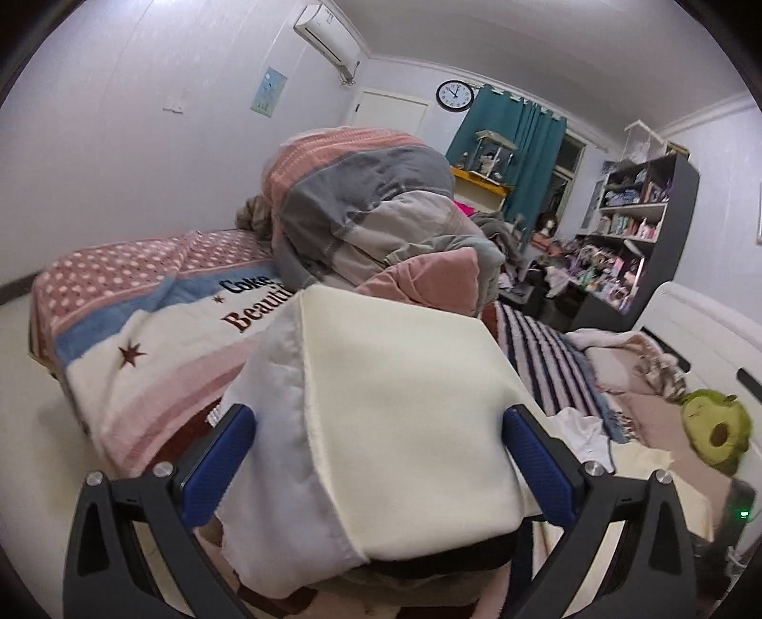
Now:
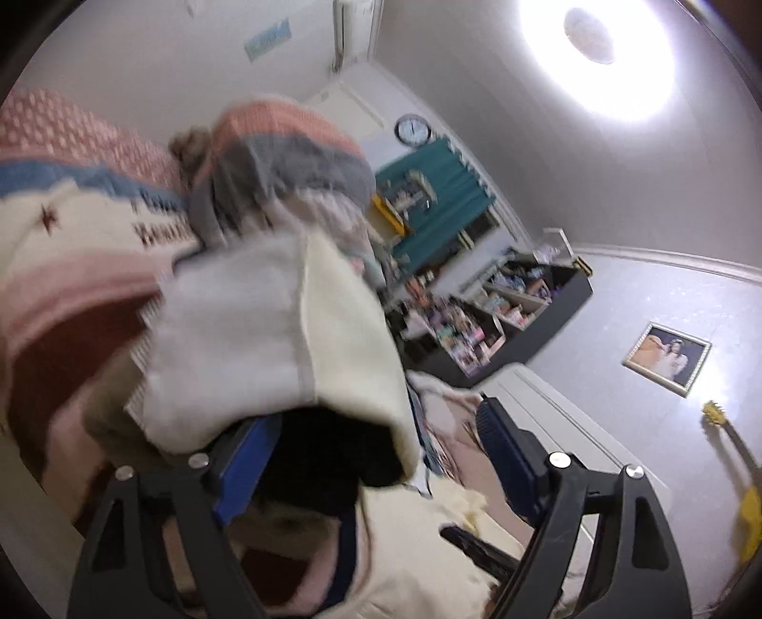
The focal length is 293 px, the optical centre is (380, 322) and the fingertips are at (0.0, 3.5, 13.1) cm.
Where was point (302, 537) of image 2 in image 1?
[461, 588]
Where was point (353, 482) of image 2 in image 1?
[496, 541]
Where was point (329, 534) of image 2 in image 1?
[495, 574]
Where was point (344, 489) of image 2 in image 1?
[491, 549]
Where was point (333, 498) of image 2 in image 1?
[478, 561]
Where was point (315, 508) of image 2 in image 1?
[461, 570]
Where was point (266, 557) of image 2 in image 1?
[426, 610]
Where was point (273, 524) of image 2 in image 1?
[422, 588]
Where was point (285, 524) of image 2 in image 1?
[441, 579]
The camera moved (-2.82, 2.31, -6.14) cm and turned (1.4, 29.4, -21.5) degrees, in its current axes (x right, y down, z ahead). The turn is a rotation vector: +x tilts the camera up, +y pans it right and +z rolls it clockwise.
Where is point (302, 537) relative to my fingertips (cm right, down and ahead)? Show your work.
Same point in image 1: (461, 588)
Lens distortion: too large to triangulate
Depth by eye ~ 21.2 cm
Right of the camera ~ -7.2 cm
Down from the camera ~ 20.2 cm
From the fingertips = (right, down, depth) - fingertips = (-7.2, 20.2, 21.2) - (0.0, 3.5, 13.1) = (-7.2, 16.7, 8.1) cm
If I closed now, would that point be between the fingertips? no
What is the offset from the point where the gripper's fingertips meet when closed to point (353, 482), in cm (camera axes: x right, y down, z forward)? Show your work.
Same point in image 1: (496, 541)
Lens distortion: too large to triangulate
Depth by eye ~ 21.7 cm
Right of the camera ~ -2.2 cm
Down from the camera ~ 13.4 cm
From the fingertips = (right, down, depth) - fingertips = (-2.2, 13.4, 21.7) - (0.0, 3.5, 13.1) = (-2.2, 9.9, 8.6) cm
If I closed now, would that point be between the fingertips? no
